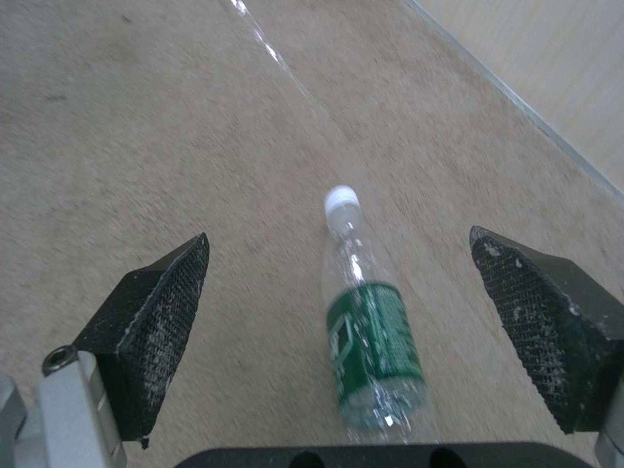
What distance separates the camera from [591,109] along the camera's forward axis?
1.527 feet

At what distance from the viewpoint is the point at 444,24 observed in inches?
22.20

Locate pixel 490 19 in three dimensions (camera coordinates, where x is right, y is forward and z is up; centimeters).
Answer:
(30.2, 52.9, 27.6)

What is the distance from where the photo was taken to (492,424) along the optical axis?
24.9 cm

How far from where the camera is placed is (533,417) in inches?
10.20

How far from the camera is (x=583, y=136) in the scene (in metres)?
0.47

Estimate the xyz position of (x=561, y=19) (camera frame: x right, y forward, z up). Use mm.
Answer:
(369, 461, 241)

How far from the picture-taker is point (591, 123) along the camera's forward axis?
47.0cm

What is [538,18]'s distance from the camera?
482 mm

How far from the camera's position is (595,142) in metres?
0.47

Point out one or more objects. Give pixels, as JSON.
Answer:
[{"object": "plastic bottle", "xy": [364, 325]}]
